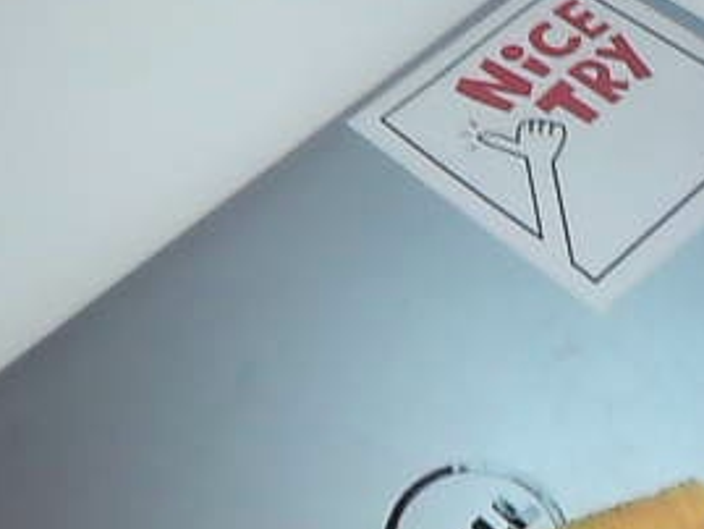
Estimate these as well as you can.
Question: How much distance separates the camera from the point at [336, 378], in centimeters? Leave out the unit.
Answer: 28.3

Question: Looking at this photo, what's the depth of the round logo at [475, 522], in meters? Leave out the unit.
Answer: 0.261

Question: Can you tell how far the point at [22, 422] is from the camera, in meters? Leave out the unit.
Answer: 0.280

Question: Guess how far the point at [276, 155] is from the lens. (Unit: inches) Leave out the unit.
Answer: 13.7

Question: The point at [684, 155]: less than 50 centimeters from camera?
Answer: yep

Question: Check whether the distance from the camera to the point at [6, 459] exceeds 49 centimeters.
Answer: nope

